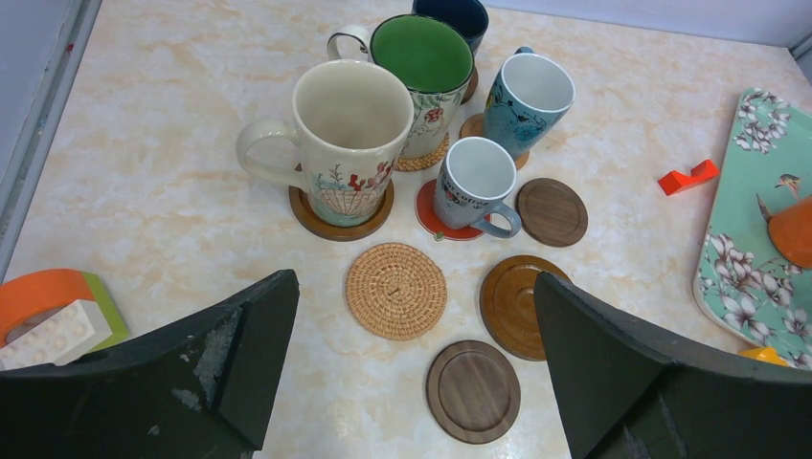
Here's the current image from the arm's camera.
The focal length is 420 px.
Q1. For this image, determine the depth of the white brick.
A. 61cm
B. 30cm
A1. B.

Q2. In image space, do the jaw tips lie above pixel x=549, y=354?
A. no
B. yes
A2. B.

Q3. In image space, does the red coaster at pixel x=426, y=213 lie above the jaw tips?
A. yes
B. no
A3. A.

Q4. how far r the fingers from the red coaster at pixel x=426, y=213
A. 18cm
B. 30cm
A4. B.

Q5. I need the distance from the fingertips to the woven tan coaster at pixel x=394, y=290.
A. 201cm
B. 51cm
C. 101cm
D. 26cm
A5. D.

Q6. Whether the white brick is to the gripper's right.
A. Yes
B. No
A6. B.

